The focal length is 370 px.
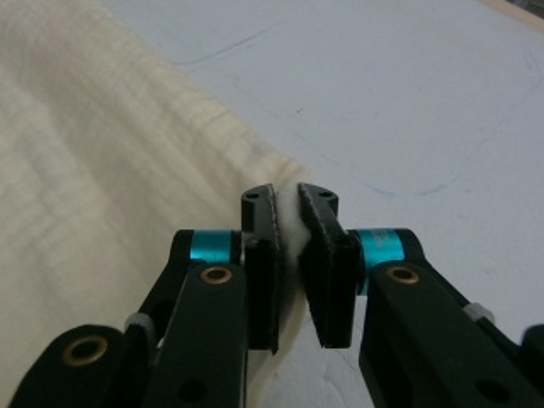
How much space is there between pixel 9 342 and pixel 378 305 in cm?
11.4

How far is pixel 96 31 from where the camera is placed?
0.160 meters

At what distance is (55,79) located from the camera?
16.0cm

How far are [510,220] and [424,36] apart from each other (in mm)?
136

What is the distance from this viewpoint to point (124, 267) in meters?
0.117

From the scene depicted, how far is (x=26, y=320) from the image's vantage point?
0.379 ft

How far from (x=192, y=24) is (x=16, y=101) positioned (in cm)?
10.7

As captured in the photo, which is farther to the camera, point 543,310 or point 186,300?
point 543,310

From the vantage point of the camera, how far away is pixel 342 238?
7.8 cm

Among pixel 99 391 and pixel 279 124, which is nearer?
pixel 99 391

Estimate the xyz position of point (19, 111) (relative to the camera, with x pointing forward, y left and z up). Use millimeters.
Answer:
(158, 113, 42)

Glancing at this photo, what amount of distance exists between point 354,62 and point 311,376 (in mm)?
172

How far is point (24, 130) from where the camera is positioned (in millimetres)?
153

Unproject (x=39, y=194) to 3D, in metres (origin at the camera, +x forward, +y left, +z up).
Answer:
(0.139, 0.092, 0.004)

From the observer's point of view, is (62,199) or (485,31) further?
(485,31)

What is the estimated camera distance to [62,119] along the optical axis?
15.6cm

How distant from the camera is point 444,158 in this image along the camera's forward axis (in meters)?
0.184

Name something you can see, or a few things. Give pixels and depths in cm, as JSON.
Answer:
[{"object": "cloth", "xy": [14, 170], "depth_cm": 14.4}]
